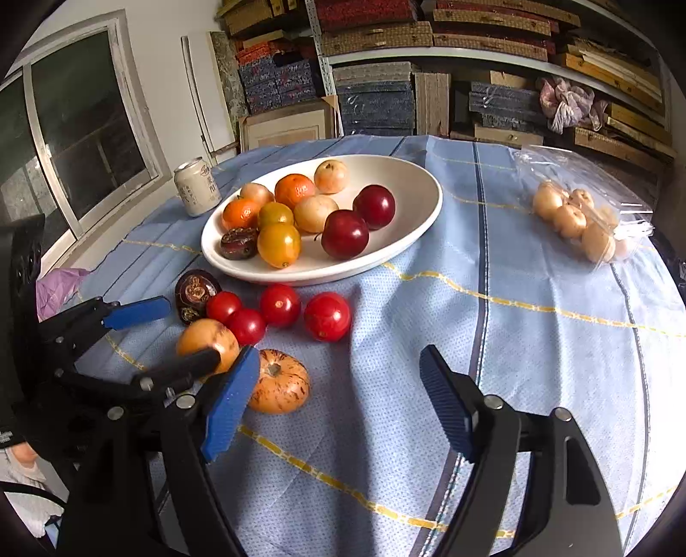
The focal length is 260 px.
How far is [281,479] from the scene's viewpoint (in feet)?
0.367

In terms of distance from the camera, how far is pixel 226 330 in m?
0.152

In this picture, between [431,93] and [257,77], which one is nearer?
[431,93]

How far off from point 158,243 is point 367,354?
395mm

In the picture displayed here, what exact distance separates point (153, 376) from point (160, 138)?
150.0 cm

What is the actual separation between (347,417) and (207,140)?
65.57 inches

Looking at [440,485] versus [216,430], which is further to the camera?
[440,485]

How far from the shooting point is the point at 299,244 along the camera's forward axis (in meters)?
0.220

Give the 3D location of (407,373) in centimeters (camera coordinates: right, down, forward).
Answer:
(4.2, 5.6, 15.0)

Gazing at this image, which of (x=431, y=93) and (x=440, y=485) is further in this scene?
(x=431, y=93)

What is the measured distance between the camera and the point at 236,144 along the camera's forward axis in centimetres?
145.9

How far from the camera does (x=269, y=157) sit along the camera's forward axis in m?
0.593

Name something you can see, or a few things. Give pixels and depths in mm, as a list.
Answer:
- white plate (422,223): 201 mm
- big yellow-orange fruit (202,336): 142 mm
- pale drink can (197,187): 358 mm
- striped orange fruit (279,386): 127 mm

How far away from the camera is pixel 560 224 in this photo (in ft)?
0.663

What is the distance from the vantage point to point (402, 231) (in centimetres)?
23.5

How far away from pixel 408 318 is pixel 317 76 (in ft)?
4.936

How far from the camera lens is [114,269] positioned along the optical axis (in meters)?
0.343

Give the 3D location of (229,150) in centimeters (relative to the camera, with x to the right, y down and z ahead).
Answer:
(-70.2, -84.1, 143.1)
